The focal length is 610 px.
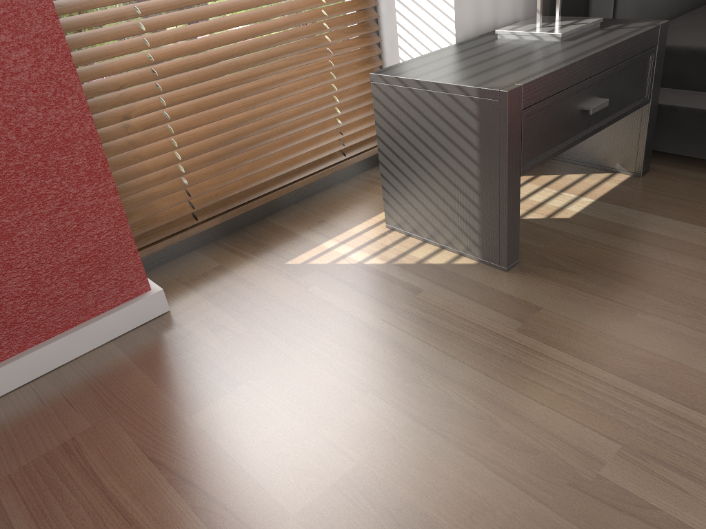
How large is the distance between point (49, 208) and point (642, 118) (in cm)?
152

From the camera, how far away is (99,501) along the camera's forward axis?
99cm

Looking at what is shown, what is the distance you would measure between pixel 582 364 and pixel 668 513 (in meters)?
0.32

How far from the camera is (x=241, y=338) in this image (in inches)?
52.2

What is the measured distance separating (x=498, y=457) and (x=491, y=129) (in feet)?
2.20

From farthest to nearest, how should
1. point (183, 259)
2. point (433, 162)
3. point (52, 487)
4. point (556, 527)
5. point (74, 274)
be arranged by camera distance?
point (183, 259) → point (433, 162) → point (74, 274) → point (52, 487) → point (556, 527)

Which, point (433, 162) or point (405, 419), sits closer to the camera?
point (405, 419)

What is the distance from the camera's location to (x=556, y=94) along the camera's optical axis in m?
1.34

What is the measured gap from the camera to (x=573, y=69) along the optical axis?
4.43 ft

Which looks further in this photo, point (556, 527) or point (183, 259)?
point (183, 259)

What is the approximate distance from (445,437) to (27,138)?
3.09ft

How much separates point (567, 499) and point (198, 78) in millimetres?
1248

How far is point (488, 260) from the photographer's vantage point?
4.76ft

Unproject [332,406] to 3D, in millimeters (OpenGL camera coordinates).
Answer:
(-37, -258, -1110)

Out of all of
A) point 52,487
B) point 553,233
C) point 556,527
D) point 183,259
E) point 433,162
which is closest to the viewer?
point 556,527

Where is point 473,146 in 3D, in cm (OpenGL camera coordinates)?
(26, 26, -134)

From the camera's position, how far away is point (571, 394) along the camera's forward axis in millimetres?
1063

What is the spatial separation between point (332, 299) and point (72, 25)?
0.82 meters

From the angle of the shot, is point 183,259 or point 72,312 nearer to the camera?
point 72,312

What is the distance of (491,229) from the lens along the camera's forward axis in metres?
1.40

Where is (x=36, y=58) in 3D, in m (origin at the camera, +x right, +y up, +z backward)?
(-0.58, 0.38, -1.12)

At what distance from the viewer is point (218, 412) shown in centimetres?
113

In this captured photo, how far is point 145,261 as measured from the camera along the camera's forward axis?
1.63 metres
